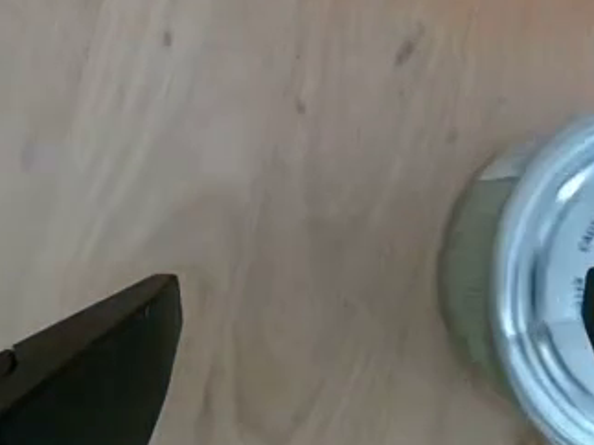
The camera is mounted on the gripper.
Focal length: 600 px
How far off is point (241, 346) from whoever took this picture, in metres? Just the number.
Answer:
0.146
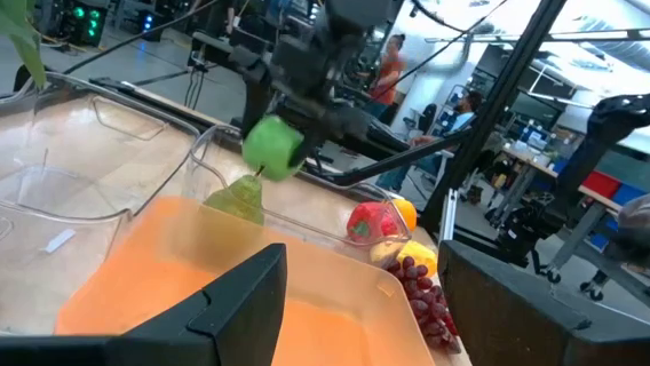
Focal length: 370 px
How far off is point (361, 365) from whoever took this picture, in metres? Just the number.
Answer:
0.345
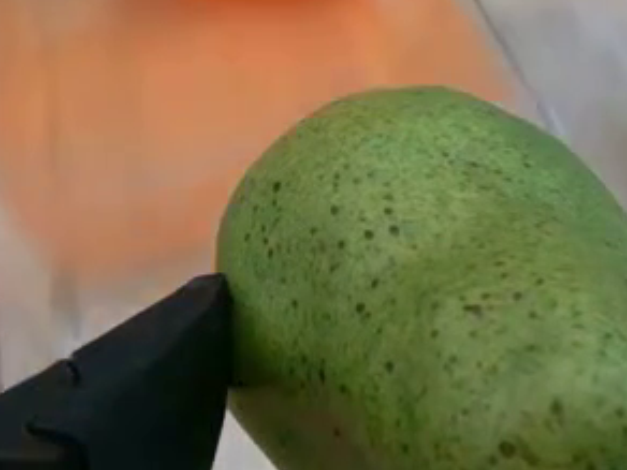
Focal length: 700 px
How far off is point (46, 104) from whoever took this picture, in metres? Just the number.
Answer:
0.412
